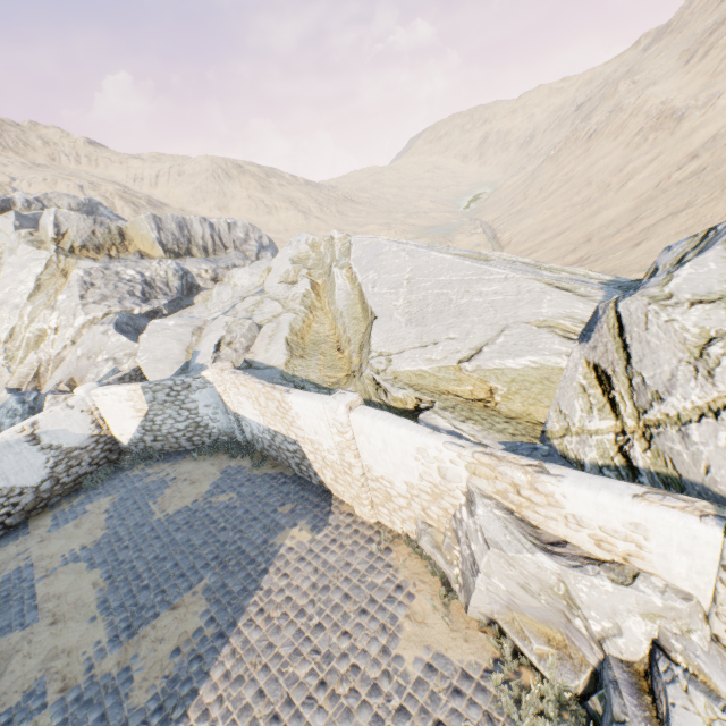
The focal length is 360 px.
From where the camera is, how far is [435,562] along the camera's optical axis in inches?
286

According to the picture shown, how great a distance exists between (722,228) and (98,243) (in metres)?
37.0

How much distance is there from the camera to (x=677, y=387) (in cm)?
498

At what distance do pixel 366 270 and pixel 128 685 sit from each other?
525 inches

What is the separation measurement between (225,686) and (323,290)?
13.9 metres

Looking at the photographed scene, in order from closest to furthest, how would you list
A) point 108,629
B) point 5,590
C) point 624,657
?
point 624,657 → point 108,629 → point 5,590

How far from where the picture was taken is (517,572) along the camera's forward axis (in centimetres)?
526

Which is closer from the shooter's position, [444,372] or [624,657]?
[624,657]

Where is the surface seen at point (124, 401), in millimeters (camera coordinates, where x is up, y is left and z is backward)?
(-1435, 9014, -13703)

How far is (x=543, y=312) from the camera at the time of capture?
8664 millimetres

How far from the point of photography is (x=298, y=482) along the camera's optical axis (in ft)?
35.4

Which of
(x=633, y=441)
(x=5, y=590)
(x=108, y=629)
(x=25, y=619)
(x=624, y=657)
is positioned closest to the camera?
(x=624, y=657)

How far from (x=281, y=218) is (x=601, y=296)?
6737 centimetres

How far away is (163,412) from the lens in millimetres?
13672

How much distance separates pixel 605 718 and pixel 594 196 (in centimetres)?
5450

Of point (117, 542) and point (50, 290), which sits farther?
point (50, 290)

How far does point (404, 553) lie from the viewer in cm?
779

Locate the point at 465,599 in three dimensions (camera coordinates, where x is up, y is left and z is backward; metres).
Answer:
(-4.12, -1.79, -6.32)

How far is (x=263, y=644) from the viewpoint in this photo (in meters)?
6.70

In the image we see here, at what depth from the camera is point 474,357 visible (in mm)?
8812

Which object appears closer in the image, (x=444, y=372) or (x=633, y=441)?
(x=633, y=441)

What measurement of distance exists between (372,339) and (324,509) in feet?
16.7

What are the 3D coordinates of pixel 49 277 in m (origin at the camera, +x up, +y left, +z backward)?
(6.50, 23.80, -27.55)
